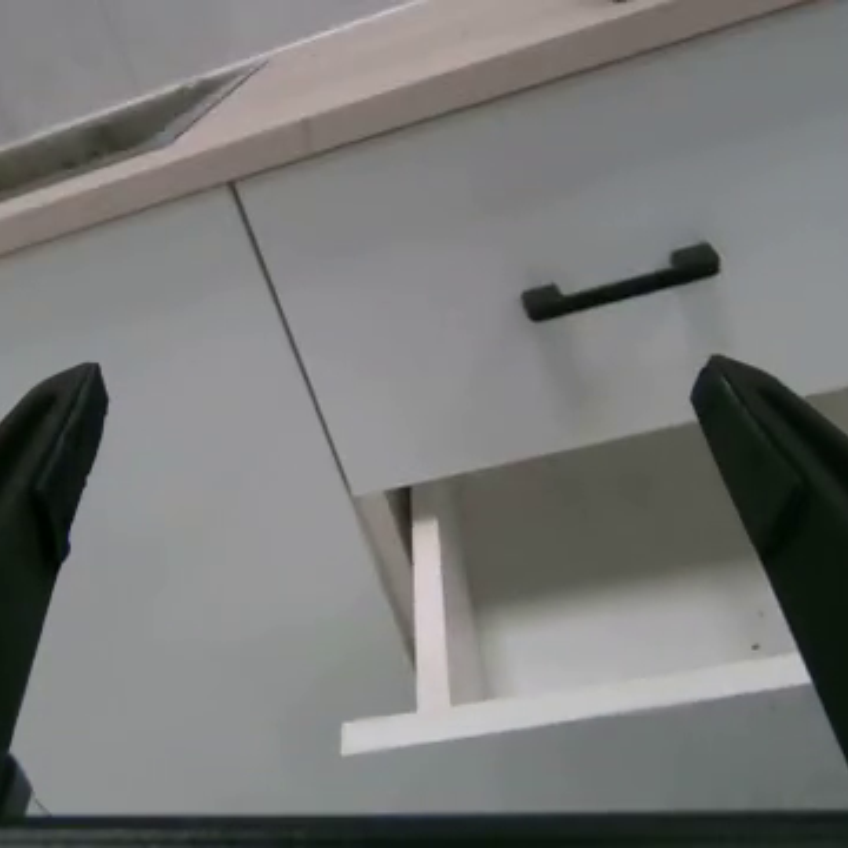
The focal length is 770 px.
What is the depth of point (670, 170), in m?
0.403
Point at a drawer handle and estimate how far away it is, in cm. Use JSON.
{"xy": [550, 305], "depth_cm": 42.3}
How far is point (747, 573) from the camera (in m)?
0.583
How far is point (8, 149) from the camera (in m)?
0.968
